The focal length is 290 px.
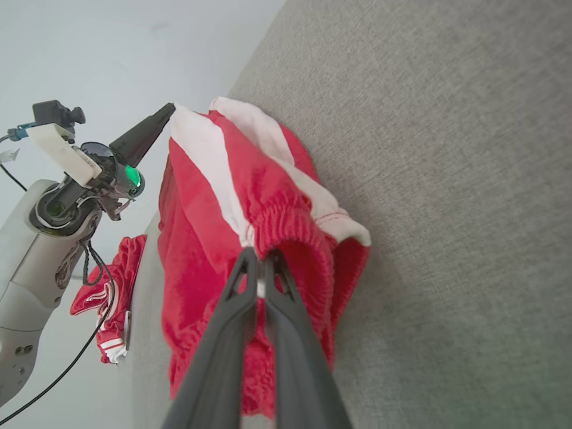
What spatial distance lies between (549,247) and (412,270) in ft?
0.13

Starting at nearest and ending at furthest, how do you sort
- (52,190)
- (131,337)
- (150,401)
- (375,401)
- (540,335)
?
(540,335), (375,401), (52,190), (150,401), (131,337)

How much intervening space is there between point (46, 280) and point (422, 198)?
13.93 inches

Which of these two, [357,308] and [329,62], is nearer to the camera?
[357,308]

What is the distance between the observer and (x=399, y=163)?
0.13m

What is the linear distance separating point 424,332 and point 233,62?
615 mm

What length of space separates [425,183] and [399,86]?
50 mm

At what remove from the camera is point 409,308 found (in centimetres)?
11.1

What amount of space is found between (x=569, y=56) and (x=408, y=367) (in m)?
0.11

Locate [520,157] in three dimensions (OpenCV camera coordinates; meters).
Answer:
(0.072, -0.017, 0.095)

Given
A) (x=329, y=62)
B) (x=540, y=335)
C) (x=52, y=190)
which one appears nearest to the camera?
(x=540, y=335)

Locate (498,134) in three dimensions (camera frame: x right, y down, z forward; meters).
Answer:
(0.070, -0.026, 0.102)

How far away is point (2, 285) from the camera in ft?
0.85

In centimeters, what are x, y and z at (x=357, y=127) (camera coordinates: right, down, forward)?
(3.5, -4.3, 15.3)

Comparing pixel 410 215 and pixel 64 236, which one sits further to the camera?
pixel 64 236

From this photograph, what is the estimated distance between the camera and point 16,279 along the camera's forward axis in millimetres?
264

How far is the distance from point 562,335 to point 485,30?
0.11m

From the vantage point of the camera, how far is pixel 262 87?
0.27 metres

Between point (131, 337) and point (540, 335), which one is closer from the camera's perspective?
point (540, 335)

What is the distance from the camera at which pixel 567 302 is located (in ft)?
0.26

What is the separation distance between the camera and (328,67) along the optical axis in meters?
0.19

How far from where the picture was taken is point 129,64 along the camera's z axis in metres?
0.57

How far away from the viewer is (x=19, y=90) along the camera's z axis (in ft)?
1.92
